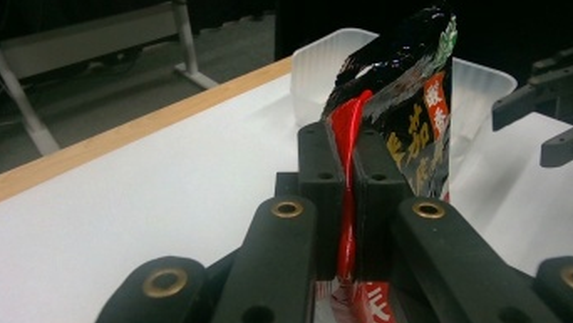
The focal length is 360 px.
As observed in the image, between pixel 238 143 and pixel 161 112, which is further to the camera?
pixel 161 112

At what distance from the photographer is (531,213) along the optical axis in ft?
1.18

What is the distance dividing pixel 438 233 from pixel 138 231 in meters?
0.33

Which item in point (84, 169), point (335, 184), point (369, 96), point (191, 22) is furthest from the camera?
point (191, 22)

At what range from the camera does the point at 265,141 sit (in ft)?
1.51

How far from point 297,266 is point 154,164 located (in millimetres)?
396

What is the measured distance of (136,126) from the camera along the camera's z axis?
49.6 cm

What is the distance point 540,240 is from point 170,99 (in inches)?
67.29

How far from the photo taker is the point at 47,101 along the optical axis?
5.846 feet

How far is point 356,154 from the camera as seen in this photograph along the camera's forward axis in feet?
0.31

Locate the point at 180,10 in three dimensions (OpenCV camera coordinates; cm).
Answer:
(-48.1, -68.8, 169.4)

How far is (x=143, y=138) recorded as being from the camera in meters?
0.47

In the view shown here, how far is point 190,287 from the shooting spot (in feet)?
0.19

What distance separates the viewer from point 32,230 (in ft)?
1.16

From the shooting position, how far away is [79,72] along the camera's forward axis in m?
1.94

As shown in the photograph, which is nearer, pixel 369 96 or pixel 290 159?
pixel 369 96

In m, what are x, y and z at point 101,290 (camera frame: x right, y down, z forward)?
(-0.150, 0.105, 0.304)

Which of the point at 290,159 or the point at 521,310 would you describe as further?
the point at 290,159

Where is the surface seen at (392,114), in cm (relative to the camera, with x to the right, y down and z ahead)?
(3.7, -1.6, 12.3)

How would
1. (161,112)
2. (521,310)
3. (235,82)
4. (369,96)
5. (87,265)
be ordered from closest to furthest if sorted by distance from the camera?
(521,310), (369,96), (87,265), (161,112), (235,82)

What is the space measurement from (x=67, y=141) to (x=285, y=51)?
38.58 inches

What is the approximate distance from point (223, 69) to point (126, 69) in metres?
0.52

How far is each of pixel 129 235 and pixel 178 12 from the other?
5.199 ft
